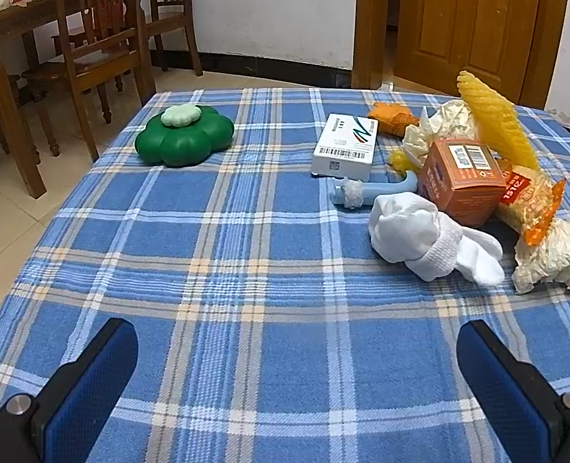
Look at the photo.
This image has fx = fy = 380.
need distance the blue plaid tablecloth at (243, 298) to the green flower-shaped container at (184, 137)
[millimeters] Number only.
172
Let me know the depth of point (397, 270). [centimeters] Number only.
23.7
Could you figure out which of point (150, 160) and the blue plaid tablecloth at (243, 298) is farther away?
point (150, 160)
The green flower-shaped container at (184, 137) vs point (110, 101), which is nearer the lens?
green flower-shaped container at (184, 137)
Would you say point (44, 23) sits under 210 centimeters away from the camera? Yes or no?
yes
